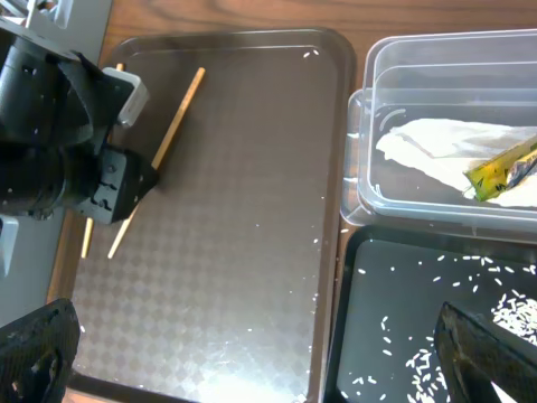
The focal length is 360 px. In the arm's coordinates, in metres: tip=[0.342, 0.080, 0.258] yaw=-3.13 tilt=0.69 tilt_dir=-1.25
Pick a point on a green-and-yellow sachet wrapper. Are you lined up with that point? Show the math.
Green-and-yellow sachet wrapper: pixel (497, 175)
Where the gripper would land if it went straight down: (322, 297)
Gap right in the image: about 0.146 m
Gap up in the image: about 0.097 m
Image right, in the arm's axes = (cos(yaw), sin(yaw)) = (cos(-3.13), sin(-3.13)) = (-1.000, -0.012)
Image up, in the arm's axes = (-sin(yaw), cos(yaw)) = (0.012, -1.000)
Move = gap right * image right + gap up * image up = 0.146 * (-1.000, -0.012) + 0.097 * (0.012, -1.000) = (-0.145, -0.099) m
Target = tip + move = (0.342, 0.080) + (-0.145, -0.099) = (0.197, -0.019) m
Length of the move = sqrt((-0.145)^2 + (-0.099)^2) = 0.176 m
Lined up (within 0.02 m)? 0.176 >= 0.02, so no
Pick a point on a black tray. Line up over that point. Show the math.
Black tray: pixel (401, 294)
Where the gripper would land if it went straight down: (322, 297)
Gap right in the image: about 0.071 m
Gap up in the image: about 0.002 m
Image right, in the arm's axes = (cos(yaw), sin(yaw)) = (cos(-3.13), sin(-3.13)) = (-1.000, -0.012)
Image up, in the arm's axes = (-sin(yaw), cos(yaw)) = (0.012, -1.000)
Move = gap right * image right + gap up * image up = 0.071 * (-1.000, -0.012) + 0.002 * (0.012, -1.000) = (-0.071, -0.003) m
Target = tip + move = (0.342, 0.080) + (-0.071, -0.003) = (0.271, 0.077) m
Length of the move = sqrt((-0.071)^2 + (-0.003)^2) = 0.071 m
Already lined up (within 0.02 m)? 0.071 >= 0.02, so no
